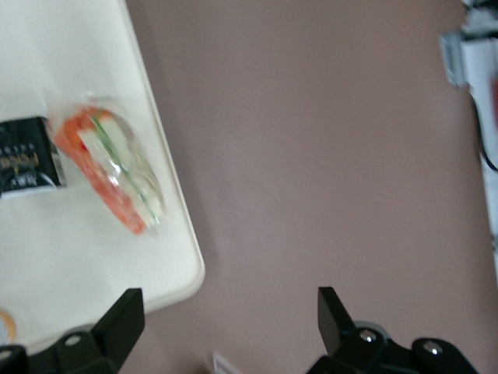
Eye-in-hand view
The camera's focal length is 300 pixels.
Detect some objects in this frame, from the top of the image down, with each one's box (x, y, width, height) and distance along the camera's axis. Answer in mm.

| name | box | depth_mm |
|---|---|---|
| white tray | [0, 0, 205, 352] | 326 |
| wrapped sandwich | [49, 105, 115, 129] | 287 |
| black packet | [0, 117, 65, 81] | 286 |

